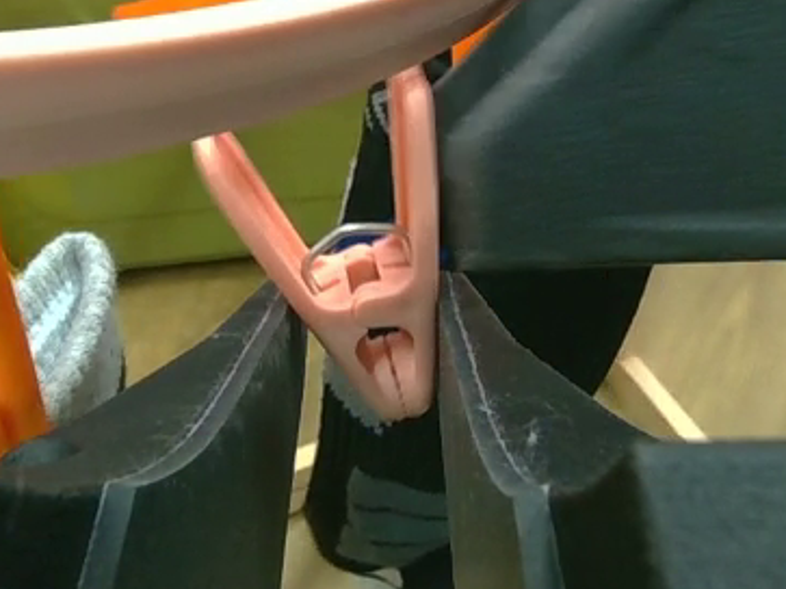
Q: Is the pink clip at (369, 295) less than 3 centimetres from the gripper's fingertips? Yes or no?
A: yes
